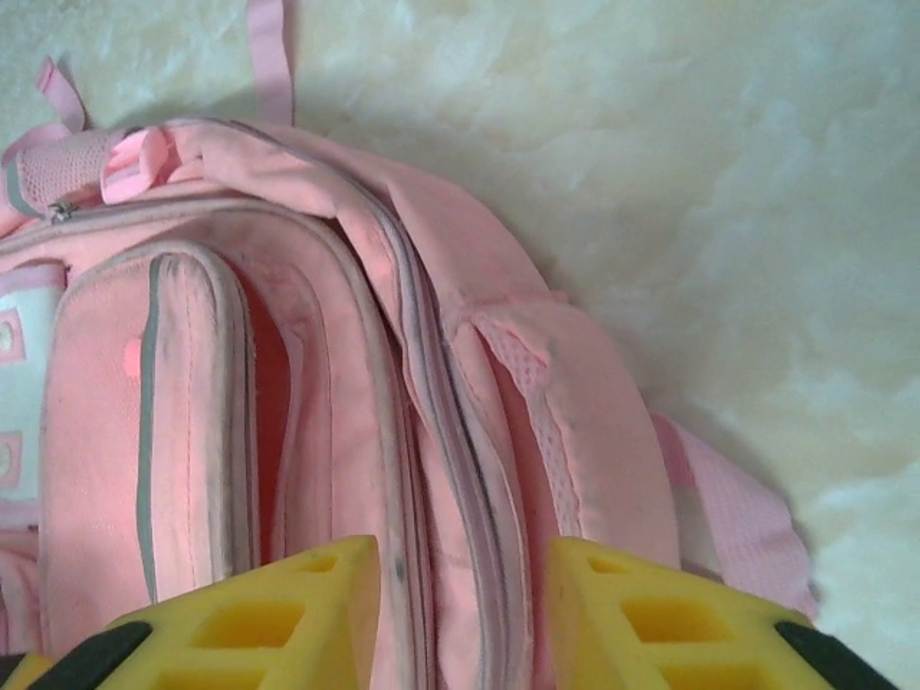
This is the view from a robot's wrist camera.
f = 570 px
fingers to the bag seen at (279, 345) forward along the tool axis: 4 inches
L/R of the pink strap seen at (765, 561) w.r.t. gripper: right
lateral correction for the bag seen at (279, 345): left
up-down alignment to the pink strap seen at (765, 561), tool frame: down: 2 inches
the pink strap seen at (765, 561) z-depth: 6 inches
